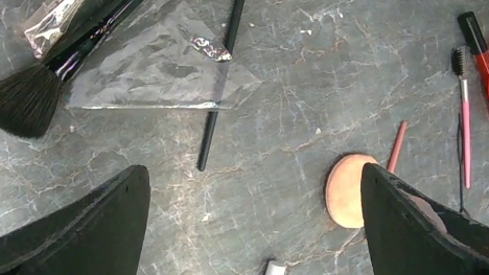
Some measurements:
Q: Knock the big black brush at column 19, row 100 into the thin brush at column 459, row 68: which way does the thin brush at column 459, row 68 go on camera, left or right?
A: right
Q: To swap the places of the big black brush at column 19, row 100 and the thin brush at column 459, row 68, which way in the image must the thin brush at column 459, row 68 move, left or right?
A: left
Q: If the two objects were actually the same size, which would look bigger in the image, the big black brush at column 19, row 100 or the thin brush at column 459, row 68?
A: the big black brush
